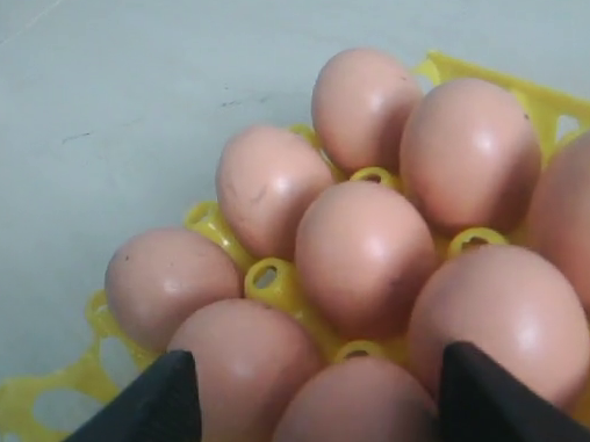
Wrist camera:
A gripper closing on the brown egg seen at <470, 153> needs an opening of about 1.5 inches.
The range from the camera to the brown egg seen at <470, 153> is 6.2 inches.
